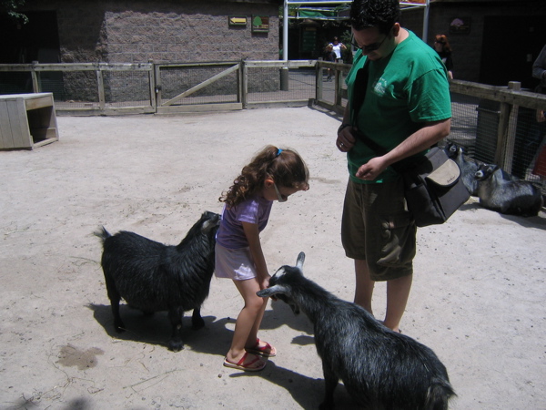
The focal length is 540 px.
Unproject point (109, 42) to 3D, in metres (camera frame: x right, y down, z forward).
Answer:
(-4.20, -4.17, 13.75)

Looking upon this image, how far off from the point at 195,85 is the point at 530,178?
9416mm

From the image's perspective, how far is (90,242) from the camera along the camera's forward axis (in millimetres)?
4684

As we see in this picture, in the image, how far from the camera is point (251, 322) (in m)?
2.94

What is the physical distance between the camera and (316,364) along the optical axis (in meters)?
3.04

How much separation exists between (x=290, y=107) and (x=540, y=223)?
324 inches

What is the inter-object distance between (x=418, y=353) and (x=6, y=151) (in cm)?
733

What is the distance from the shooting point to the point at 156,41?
47.5 feet

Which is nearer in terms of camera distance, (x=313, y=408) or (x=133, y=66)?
(x=313, y=408)

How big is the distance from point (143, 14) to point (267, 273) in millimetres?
12904

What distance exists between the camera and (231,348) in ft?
9.80

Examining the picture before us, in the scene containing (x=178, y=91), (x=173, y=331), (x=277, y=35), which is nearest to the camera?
(x=173, y=331)

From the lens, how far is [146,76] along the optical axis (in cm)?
1316

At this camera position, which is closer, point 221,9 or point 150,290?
point 150,290

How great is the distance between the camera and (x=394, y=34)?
249cm

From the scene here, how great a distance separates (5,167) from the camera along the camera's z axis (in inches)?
280

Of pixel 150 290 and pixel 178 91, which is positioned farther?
pixel 178 91

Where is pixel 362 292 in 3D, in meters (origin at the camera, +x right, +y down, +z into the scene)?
(0.52, 0.51, 3.13)

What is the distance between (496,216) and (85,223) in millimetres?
4088

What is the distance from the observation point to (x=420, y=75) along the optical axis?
2406 mm

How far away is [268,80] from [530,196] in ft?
37.1

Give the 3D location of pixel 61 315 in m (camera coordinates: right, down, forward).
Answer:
(-1.40, 0.73, 3.53)

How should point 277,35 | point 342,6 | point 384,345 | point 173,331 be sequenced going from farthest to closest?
1. point 342,6
2. point 277,35
3. point 173,331
4. point 384,345
